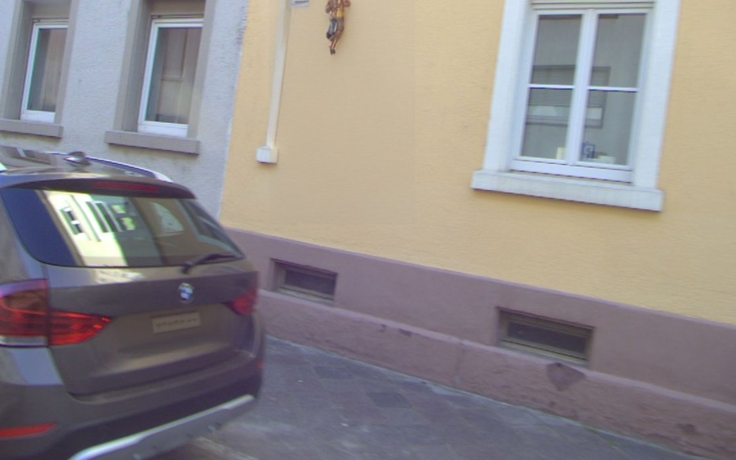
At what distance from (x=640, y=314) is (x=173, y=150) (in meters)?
4.99

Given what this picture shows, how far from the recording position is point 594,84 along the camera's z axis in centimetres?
587

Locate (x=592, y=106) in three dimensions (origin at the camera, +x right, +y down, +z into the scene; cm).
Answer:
(200, -107, 588)

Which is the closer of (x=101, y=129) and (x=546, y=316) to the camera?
(x=546, y=316)

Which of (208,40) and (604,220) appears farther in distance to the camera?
(208,40)

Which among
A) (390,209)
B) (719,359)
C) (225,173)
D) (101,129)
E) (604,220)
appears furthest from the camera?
(101,129)

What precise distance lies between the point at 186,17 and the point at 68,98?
77.3 inches

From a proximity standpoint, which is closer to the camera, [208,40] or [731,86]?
[731,86]

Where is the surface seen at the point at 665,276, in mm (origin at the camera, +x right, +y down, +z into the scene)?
(2220, 327, 5017)

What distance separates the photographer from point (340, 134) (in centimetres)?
657

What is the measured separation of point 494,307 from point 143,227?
303 cm

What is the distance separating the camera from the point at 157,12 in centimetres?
773

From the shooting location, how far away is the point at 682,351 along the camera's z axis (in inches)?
192

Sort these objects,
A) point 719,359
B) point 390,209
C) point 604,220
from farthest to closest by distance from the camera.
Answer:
1. point 390,209
2. point 604,220
3. point 719,359

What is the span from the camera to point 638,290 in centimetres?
509

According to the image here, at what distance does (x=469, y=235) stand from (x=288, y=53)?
262cm

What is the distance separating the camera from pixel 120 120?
772 cm

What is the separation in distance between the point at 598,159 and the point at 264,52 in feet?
11.4

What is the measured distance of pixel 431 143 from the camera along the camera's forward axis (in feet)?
19.3

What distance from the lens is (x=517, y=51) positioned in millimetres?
5555

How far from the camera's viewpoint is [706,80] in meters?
4.94

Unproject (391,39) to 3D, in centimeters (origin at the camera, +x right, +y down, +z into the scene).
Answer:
(21, -172, 609)

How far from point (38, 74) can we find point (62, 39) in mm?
643
